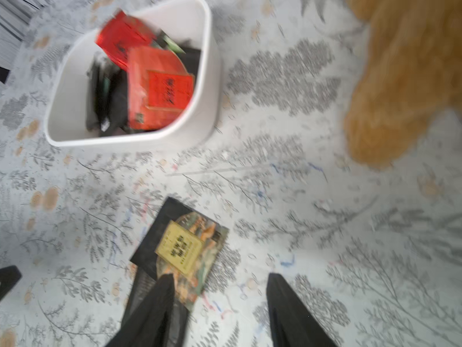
- What's the horizontal offset of the shallow white plastic storage box near x=181, y=17 from the tool tip in this view? Round it.
- Left: 5 cm.
- Would the gripper still be short of the shallow white plastic storage box near x=181, y=17 after advancing 30 cm in the direction it points? Yes or no?
- No.
- Vertically, in the tool's frame, how far is it from the tool tip's line to the shallow white plastic storage box near x=181, y=17? Round it.
- Up: 14 cm.
